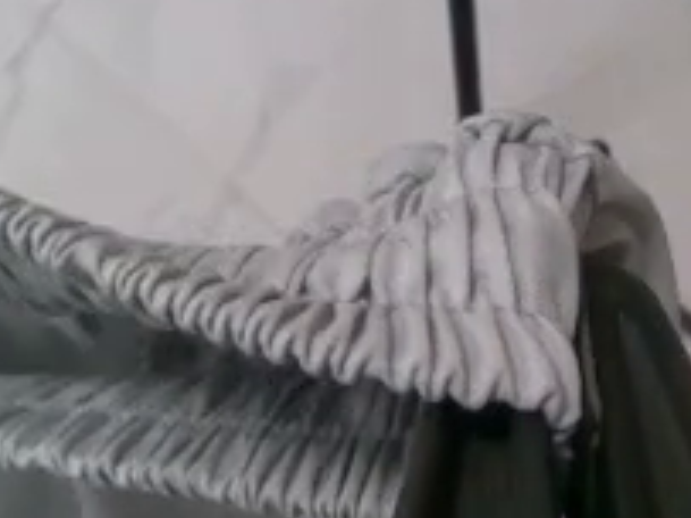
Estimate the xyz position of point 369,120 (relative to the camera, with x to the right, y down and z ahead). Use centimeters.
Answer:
(3.3, -17.3, 139.7)

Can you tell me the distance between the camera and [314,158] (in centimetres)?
136.1

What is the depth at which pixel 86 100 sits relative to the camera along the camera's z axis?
4.875 feet

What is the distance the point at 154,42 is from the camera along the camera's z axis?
5.114ft

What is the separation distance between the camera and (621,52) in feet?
4.657

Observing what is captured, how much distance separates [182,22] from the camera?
1583 millimetres

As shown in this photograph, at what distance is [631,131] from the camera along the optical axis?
1.323m

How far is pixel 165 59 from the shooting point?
153.2 centimetres

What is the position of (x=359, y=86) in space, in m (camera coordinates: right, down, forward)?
(0.020, -0.222, 1.445)

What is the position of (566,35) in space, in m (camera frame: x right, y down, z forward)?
(0.297, -0.297, 1.459)

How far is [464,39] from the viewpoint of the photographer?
3.338ft

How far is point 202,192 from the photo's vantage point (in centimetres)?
134.6
